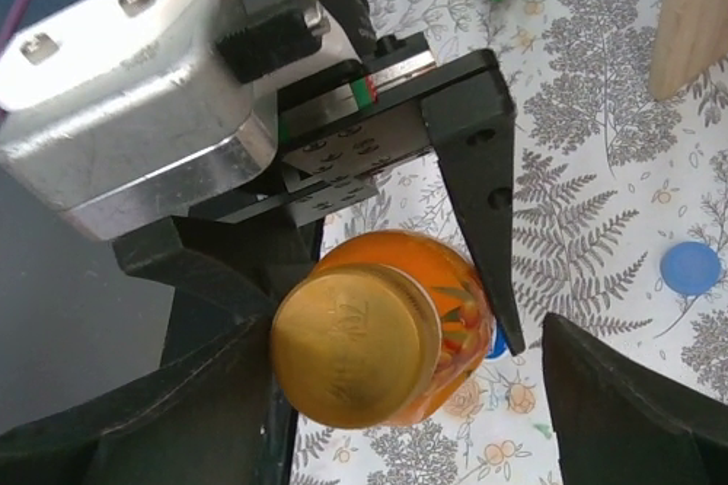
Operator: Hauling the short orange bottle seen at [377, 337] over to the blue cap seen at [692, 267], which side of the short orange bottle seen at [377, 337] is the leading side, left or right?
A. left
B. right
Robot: B
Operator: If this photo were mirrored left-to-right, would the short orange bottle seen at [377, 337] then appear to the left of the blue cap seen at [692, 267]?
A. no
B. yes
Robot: A
